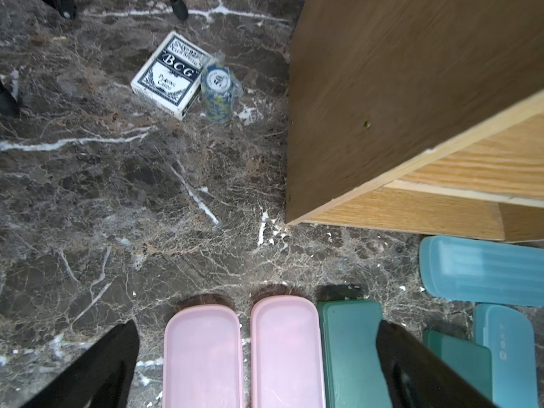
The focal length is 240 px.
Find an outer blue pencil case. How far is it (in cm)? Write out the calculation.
Position in the image: (468, 269)
Opposite edges: (489, 302), (495, 242)
Apparent size = √((495 - 489)² + (302 - 242)²) = 60 px
Real size ≈ 7.4 cm
Depth = focal length × real size / apparent size = 240 × 7.4 / 60 = 29.6 cm
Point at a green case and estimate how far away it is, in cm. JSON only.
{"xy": [357, 394], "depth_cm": 24.2}
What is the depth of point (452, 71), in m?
0.094
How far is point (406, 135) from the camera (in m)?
0.115
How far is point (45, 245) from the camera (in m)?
0.245
